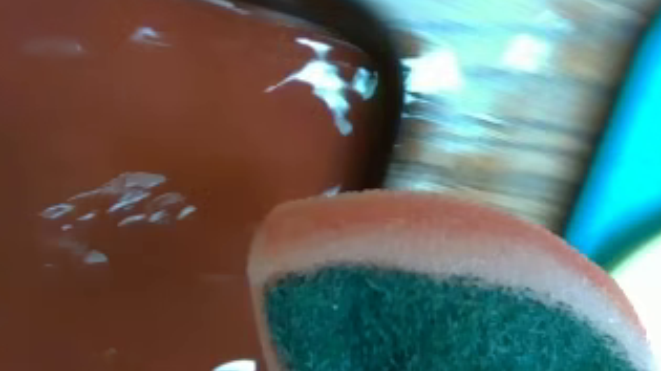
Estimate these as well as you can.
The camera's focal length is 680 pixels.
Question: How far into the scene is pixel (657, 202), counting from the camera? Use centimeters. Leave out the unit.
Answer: 22.1

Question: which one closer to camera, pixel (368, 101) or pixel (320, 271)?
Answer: pixel (320, 271)

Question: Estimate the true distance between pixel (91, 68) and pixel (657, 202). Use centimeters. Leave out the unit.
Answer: 18.0

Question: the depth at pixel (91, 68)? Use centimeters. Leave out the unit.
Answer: 19.9

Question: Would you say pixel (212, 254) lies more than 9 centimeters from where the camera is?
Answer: yes

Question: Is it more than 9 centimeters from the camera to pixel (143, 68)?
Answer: yes

